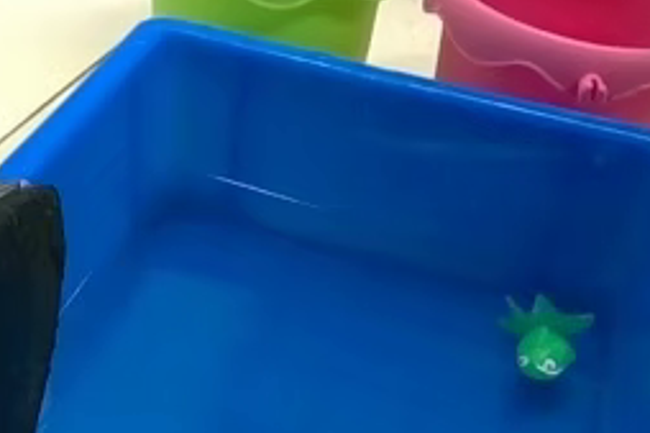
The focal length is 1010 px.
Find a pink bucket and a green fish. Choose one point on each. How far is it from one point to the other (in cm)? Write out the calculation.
Pink bucket: at (623, 55), depth ≈ 33.9 cm
Green fish: at (543, 331), depth ≈ 32.2 cm
Offset across the image ≈ 9.7 cm
Depth offset = 33.9 - 32.2 = 1.7 cm
Straight-line distance = √(offset across the image² + depth offset²) = √(9.7² + 1.7²) = 9.8 cm
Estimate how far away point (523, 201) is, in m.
0.332
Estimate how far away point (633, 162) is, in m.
0.317
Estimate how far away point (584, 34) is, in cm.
42.0
